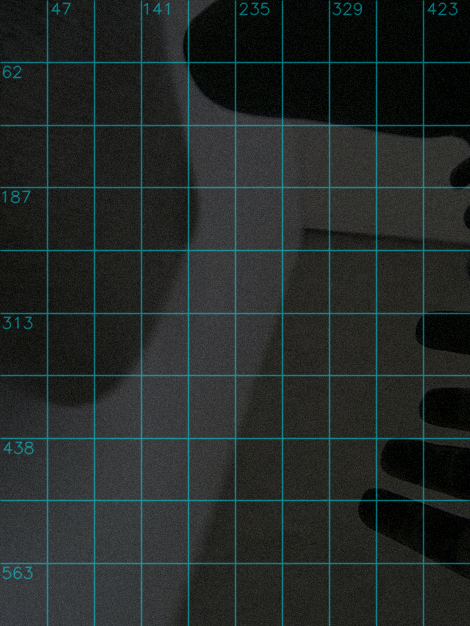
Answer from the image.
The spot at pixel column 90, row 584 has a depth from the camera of 37.6 cm.
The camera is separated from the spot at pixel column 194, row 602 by 58.0 cm.
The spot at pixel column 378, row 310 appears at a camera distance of 81.4 cm.
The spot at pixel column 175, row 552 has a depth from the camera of 53.8 cm.
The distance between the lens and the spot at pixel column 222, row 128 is 51.7 cm.
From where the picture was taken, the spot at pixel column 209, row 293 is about 54.6 cm away.
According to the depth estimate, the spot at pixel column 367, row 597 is 55.0 cm from the camera.
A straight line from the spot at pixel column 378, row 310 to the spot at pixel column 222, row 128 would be 44.7 cm long.
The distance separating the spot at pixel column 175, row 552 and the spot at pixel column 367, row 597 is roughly 24.0 cm.
